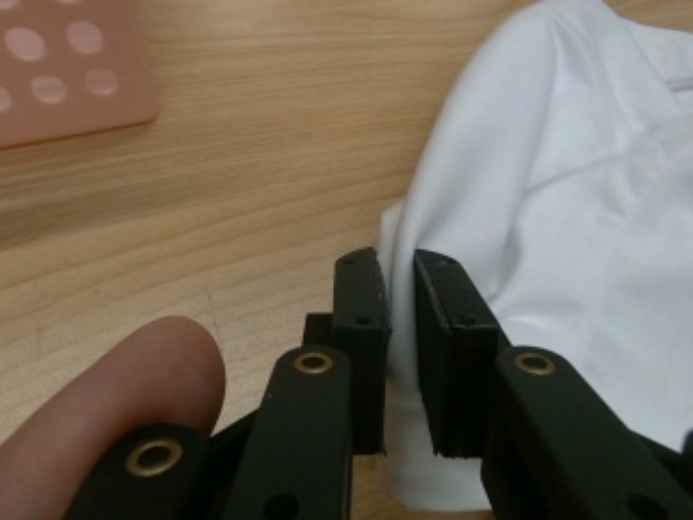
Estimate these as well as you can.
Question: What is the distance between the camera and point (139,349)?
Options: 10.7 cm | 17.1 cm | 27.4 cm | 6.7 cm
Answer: 6.7 cm

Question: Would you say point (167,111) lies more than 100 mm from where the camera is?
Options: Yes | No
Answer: Yes

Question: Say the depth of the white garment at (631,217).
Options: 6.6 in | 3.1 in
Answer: 6.6 in

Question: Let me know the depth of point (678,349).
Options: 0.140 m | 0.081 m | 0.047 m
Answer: 0.140 m

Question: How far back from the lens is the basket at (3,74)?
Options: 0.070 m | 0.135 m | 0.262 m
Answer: 0.135 m

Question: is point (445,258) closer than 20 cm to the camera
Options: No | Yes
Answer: Yes

